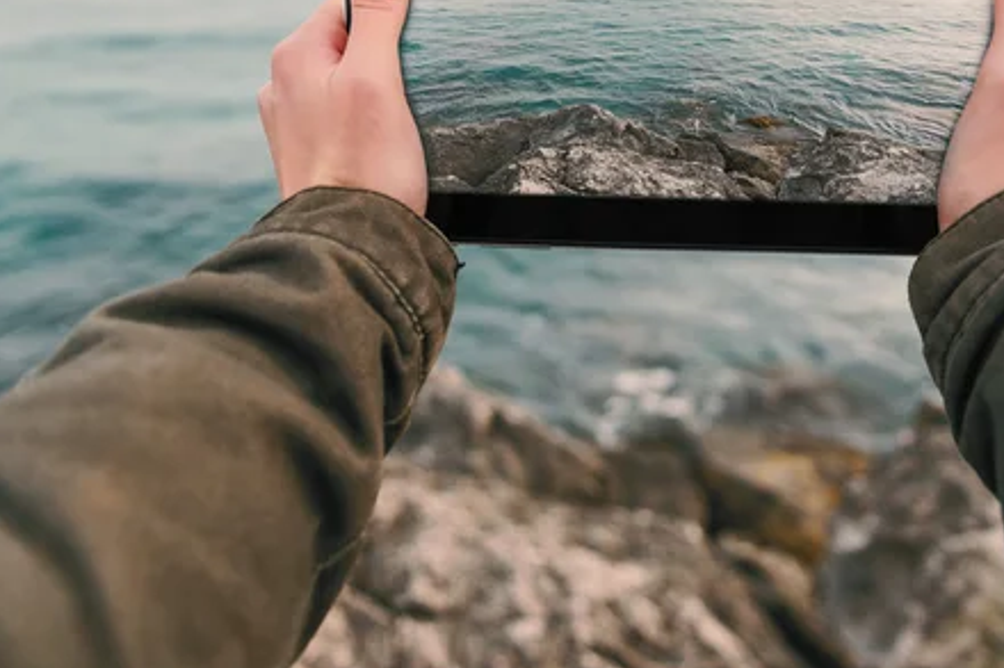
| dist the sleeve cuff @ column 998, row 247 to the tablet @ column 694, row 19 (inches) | 7 |
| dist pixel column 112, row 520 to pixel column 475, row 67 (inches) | 9 |
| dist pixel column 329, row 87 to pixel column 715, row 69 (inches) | 6 |
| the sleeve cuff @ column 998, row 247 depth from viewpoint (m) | 0.39 |
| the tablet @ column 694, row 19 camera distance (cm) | 50 |
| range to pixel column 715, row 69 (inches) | 20 |
